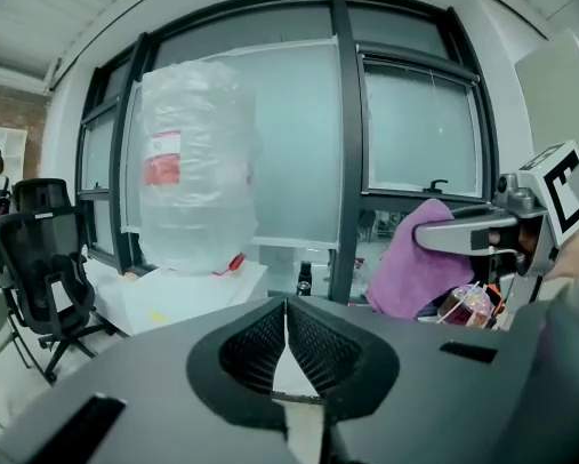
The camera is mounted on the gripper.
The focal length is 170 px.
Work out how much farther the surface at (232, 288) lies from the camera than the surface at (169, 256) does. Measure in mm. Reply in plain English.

Just about 50 millimeters.

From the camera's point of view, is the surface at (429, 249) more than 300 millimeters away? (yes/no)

no

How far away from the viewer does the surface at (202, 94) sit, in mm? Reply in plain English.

That's 222 millimeters.

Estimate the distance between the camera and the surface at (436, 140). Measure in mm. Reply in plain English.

Maybe 700 millimeters.

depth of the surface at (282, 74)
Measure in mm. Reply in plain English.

I'd say 731 millimeters.

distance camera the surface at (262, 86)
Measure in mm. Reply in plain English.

I'd say 760 millimeters.

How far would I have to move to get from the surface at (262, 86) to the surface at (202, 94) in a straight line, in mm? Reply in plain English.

The distance is about 789 millimeters.

